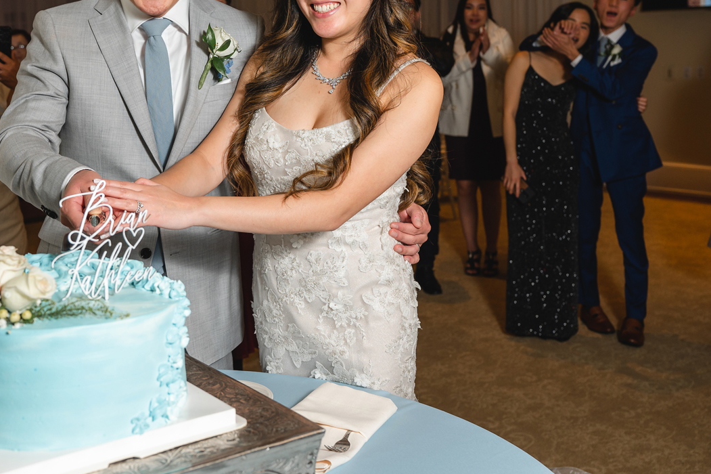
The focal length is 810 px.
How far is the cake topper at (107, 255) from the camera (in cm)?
113.9
